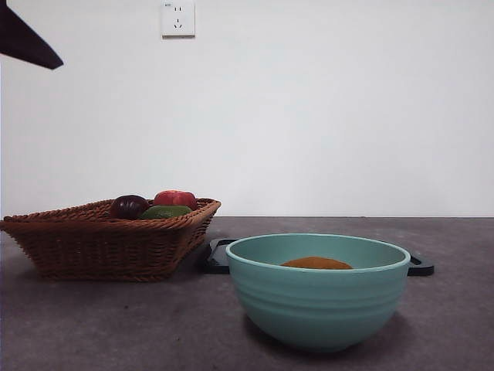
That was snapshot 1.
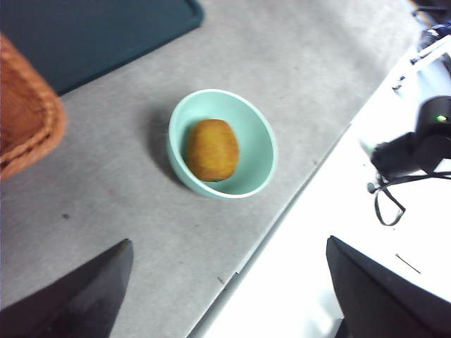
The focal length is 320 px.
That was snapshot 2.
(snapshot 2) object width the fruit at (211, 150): 0.057m
